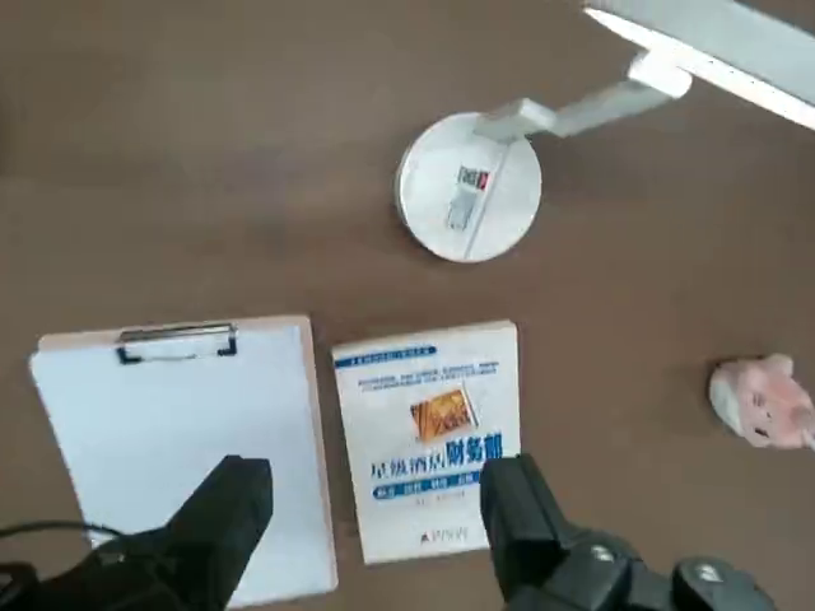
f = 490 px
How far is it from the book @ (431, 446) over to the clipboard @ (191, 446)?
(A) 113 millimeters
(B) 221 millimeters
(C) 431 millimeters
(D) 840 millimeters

B

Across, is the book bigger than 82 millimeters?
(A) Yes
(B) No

A

